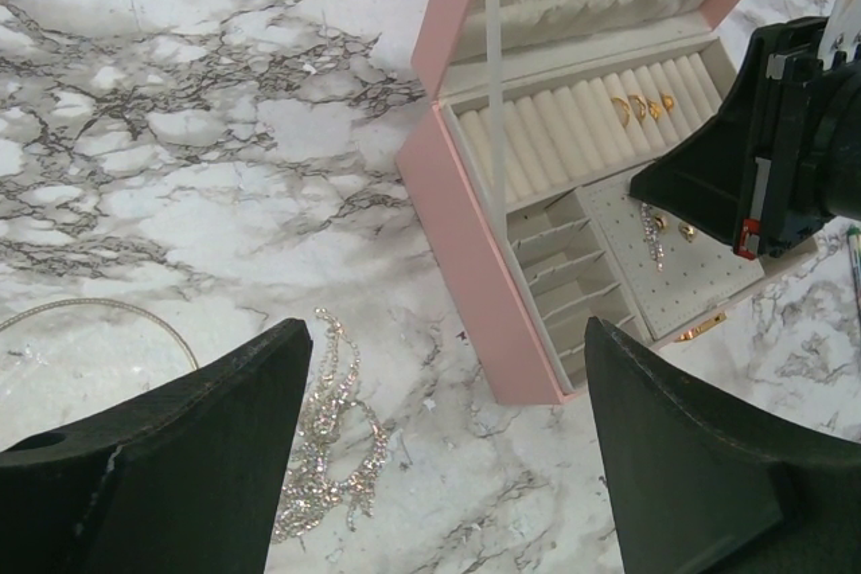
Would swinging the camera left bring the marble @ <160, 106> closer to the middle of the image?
yes

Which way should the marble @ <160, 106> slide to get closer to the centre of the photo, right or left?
right

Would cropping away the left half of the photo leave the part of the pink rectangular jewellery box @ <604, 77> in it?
yes

